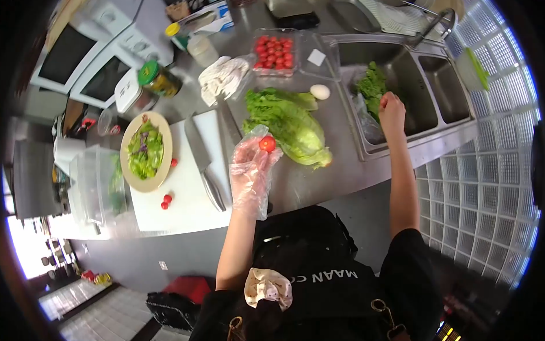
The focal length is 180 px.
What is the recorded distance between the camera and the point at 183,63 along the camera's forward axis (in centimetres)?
49.3

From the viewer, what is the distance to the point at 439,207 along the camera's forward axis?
2.922 ft

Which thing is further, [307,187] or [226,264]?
[307,187]

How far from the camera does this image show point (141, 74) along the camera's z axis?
0.362 m

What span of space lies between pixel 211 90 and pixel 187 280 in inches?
63.90

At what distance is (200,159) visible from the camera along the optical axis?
45.2cm

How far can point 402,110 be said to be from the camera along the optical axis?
1.017ft

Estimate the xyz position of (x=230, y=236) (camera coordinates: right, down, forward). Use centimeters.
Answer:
(-8.0, 12.6, 31.9)

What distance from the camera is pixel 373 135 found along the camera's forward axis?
0.591 meters

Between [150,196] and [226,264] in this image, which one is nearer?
[226,264]

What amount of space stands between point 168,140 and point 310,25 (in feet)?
1.920

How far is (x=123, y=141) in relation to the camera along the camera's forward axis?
17.54 inches

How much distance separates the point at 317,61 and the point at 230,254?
541mm

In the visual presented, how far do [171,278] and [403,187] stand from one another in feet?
6.530

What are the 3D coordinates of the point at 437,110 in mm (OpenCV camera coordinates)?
(633, -221, 427)

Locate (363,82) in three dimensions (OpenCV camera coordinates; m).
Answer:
(0.365, -0.349, 0.581)

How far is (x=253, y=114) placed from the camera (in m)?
0.399

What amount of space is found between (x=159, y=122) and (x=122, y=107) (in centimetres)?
15.7

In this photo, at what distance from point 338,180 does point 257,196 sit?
267mm

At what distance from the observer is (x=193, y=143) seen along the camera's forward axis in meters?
0.456
